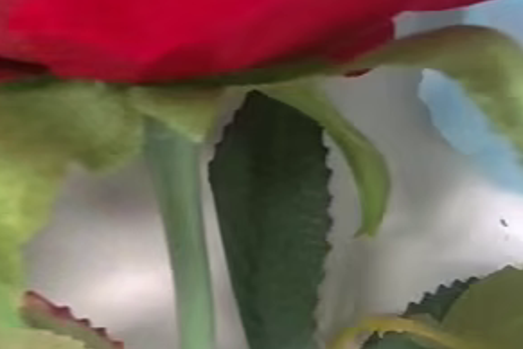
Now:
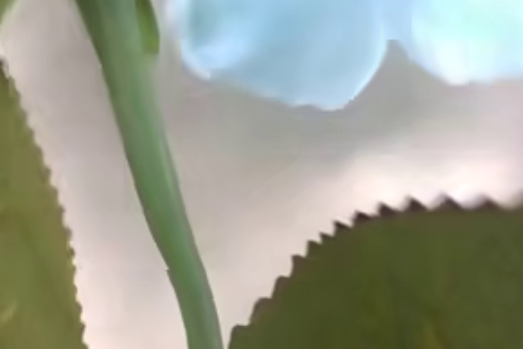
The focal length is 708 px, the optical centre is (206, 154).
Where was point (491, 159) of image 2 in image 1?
out of view
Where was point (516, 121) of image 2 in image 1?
out of view
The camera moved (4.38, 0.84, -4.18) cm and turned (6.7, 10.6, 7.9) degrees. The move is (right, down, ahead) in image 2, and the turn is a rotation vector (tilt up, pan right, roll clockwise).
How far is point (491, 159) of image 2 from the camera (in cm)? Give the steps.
Match in image 1: out of view, so can't triangulate
Depth ≈ 19.0 cm
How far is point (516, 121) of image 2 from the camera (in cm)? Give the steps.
Match in image 1: out of view, so can't triangulate
Depth ≈ 19.1 cm
